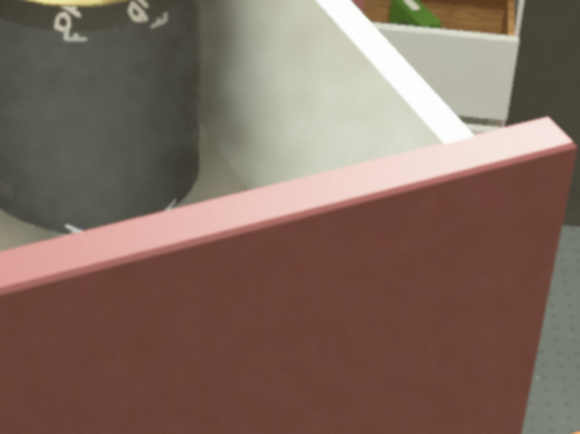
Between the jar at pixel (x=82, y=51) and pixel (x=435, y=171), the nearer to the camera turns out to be pixel (x=435, y=171).
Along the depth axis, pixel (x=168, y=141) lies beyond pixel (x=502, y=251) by 0.13 meters.
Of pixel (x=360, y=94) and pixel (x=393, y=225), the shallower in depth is pixel (x=393, y=225).
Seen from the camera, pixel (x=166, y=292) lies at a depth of 0.32 meters.
